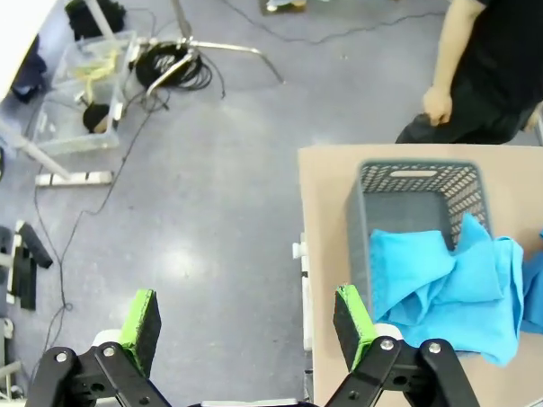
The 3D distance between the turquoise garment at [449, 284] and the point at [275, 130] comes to 4 feet.
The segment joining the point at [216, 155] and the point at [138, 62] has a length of 3 feet.
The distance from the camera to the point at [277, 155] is 5 feet.
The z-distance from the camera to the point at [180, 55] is 6 feet.
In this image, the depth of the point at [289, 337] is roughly 4 feet.
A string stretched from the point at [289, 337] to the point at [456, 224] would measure 3 feet.
